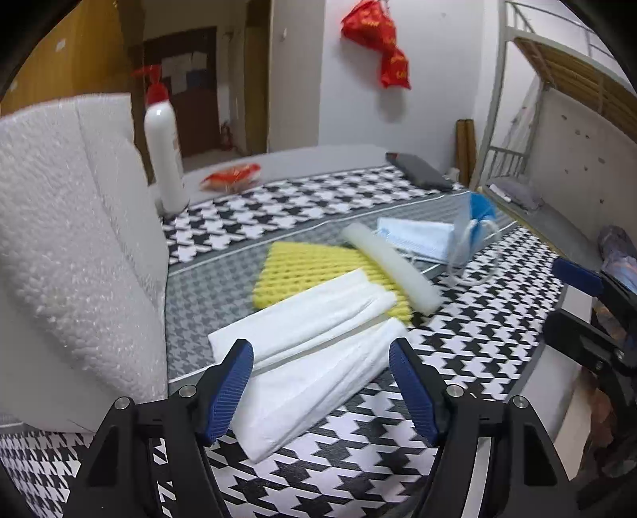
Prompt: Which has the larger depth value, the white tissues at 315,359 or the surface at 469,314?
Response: surface at 469,314

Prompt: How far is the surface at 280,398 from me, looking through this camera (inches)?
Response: 4.6

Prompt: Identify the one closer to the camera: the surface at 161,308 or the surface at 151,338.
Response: surface at 151,338

